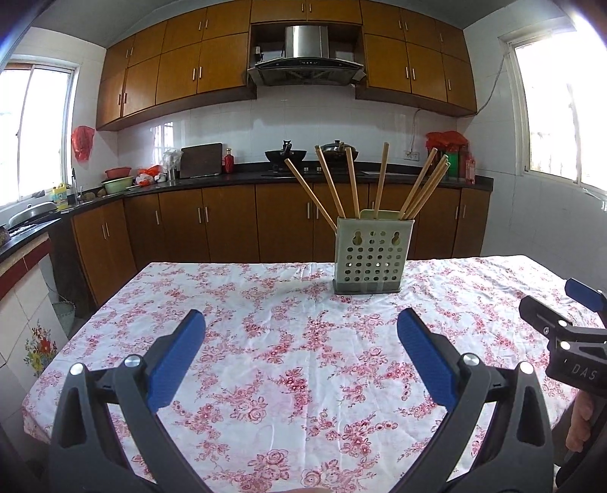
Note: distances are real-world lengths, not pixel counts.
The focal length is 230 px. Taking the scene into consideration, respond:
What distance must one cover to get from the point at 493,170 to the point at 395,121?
100.8 centimetres

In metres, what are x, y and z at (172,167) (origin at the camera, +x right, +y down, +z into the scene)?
(-1.204, -0.740, 1.828)

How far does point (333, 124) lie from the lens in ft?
6.038

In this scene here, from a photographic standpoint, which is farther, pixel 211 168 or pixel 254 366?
pixel 211 168

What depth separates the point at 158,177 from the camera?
1.845m

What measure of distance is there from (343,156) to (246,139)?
902 mm

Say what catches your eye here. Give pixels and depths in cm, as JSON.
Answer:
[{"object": "flowered tablecloth", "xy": [288, 341], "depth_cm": 29.9}, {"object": "pale green perforated utensil holder", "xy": [371, 258], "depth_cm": 38.9}]

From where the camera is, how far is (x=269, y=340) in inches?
11.91

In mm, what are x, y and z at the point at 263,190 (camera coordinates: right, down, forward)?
(-248, -370, 1475)

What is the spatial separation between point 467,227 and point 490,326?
5.569 ft

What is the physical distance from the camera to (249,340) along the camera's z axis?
0.977 ft

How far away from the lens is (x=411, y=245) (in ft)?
5.348

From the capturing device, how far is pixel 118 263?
1.412 meters

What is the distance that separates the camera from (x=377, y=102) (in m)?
1.761

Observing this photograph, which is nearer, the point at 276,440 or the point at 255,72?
the point at 276,440

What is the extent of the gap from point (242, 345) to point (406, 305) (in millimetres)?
277

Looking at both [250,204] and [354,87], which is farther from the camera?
[354,87]

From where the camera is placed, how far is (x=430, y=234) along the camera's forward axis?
5.251 feet
